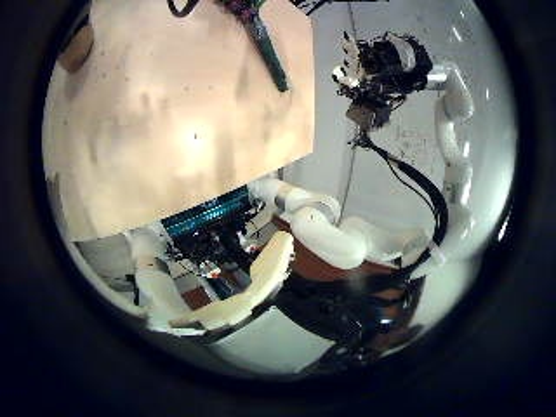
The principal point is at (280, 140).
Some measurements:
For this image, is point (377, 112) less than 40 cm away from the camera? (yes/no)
Yes
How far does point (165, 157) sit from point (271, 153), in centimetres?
I'd say 34.3 cm.
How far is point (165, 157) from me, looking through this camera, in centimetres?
Roughly 23.4 cm from the viewpoint.
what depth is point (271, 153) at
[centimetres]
49.2 cm, roughly.
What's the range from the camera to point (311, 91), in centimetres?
64.6 cm or so.
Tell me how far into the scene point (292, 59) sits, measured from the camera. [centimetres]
49.8 cm or so.
